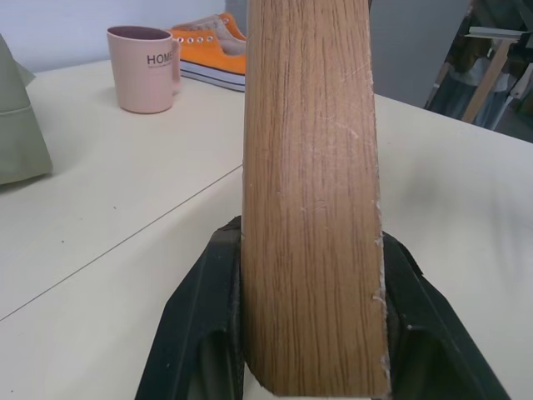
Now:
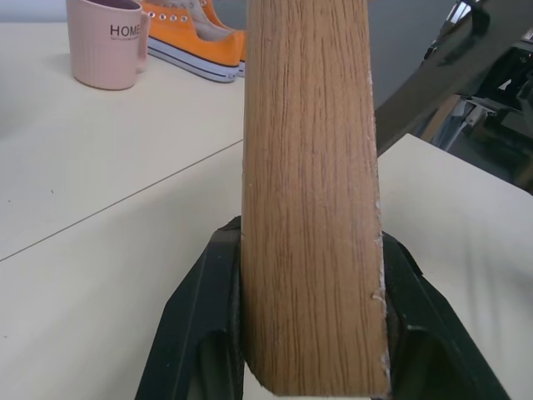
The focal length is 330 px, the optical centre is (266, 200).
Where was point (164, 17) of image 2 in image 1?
[191, 40]
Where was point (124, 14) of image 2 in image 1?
[158, 44]
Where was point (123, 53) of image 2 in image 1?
[160, 79]
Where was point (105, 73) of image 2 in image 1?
[146, 99]
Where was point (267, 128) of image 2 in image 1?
moved
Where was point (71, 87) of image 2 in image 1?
[118, 116]
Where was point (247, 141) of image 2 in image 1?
on the gripper
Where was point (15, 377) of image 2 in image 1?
[103, 360]
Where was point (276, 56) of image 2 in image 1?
moved
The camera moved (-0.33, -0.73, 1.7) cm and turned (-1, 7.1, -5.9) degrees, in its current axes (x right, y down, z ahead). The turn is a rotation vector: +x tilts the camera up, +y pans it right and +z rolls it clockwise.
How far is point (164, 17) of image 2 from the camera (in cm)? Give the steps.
Same point in image 1: (191, 40)
Lens distortion: small
With the camera's turn undone = (191, 40) rotated by (1, -7.1, 5.9) degrees = (164, 18)
Disparity in y = 18 - 17 = 1 px, too small to triangulate
Depth by eye ≈ 48.0 cm
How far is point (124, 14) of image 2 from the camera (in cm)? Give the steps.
Same point in image 1: (158, 44)
Lens distortion: small
With the camera's turn undone = (158, 44) rotated by (1, -7.1, 5.9) degrees = (128, 16)
Disparity in x = 128 - 124 = 4 px, too small to triangulate
Depth by eye ≈ 32.7 cm
